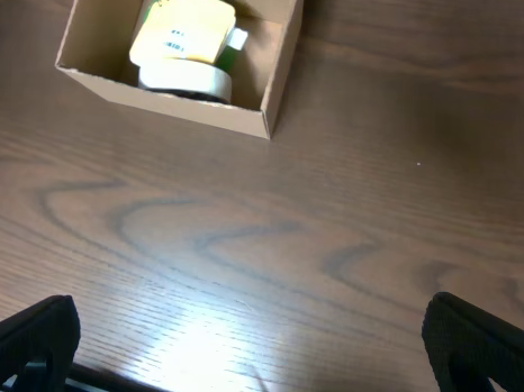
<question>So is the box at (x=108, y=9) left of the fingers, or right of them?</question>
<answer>left</answer>
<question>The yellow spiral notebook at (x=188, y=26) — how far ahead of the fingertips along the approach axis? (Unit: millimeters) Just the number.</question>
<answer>259</answer>
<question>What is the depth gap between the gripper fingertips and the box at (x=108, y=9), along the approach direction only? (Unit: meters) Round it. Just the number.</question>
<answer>0.33</answer>
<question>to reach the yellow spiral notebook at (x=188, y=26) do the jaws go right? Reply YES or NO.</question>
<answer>NO.</answer>
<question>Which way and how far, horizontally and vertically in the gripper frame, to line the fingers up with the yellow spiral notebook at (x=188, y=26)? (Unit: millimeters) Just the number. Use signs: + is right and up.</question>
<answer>(-52, 68)</answer>
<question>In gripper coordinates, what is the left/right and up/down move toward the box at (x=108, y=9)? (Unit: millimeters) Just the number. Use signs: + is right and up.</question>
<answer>(-141, 83)</answer>
